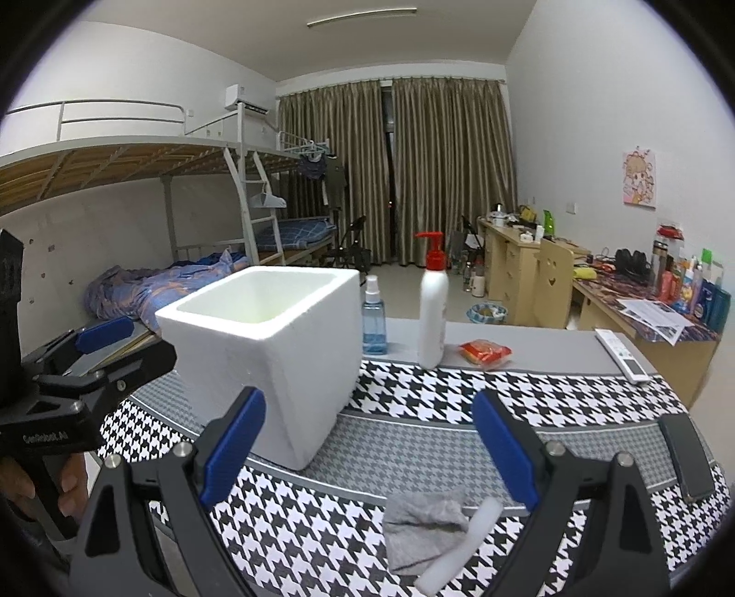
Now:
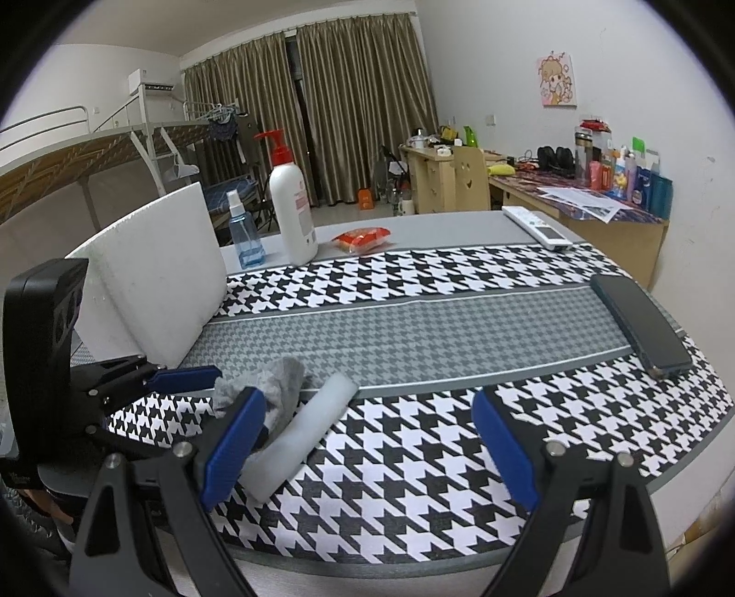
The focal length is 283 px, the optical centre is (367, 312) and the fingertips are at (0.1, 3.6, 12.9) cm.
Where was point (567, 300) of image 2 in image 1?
[641, 438]
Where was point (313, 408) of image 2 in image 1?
[475, 525]
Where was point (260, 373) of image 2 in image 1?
[445, 500]
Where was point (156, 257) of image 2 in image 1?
[319, 349]
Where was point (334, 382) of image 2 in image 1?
[489, 505]
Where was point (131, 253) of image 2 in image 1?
[300, 350]
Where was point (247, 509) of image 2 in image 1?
out of view
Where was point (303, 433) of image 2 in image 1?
[466, 545]
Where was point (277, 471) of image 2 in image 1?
[445, 574]
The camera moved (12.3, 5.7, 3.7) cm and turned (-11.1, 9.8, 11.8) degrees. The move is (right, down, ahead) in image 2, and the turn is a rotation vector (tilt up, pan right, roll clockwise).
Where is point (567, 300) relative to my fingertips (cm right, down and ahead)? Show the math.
In image 1: (641, 438)
Lens distortion: too large to triangulate
Depth by eye ≈ 24.8 cm
Right of the camera ≈ 21.4 cm
Down from the camera ≈ -1.3 cm
Offset = (right, down, depth) - fingertips = (21.4, -1.3, 24.8) - (0.1, 3.6, 12.9) = (21.3, -4.9, 11.9) cm
Would closing now pinch that exact spot? no
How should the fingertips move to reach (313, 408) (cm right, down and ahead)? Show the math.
In image 1: (475, 525)
Lens distortion: too large to triangulate
Depth by eye ≈ 18.0 cm
Right of the camera ≈ -3.6 cm
Down from the camera ≈ 6.4 cm
Offset = (right, down, depth) - fingertips = (-3.6, 6.4, 18.0) - (0.1, 3.6, 12.9) = (-3.7, 2.8, 5.1) cm
Would closing now pinch that exact spot? no
